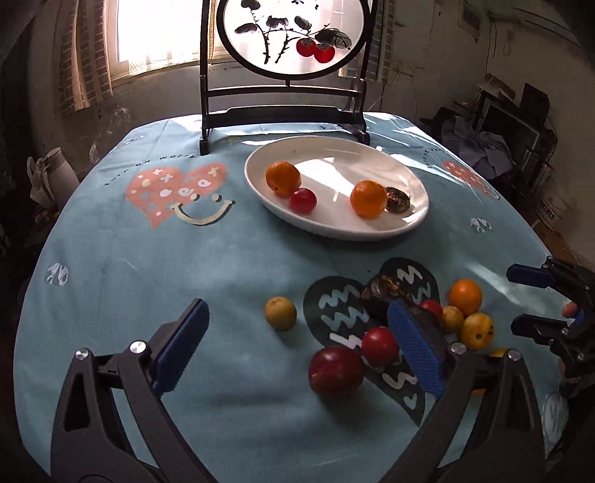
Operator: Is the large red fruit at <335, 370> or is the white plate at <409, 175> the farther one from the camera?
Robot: The white plate.
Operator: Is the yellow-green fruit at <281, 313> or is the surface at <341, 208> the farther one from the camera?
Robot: The surface at <341, 208>.
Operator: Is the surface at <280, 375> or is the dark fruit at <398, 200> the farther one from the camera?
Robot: The dark fruit at <398, 200>.
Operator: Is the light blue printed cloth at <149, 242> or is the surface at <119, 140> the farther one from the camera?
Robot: The surface at <119, 140>.
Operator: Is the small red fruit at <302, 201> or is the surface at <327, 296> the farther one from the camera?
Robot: The small red fruit at <302, 201>.
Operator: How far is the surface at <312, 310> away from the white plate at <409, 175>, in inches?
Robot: 10.4 inches.
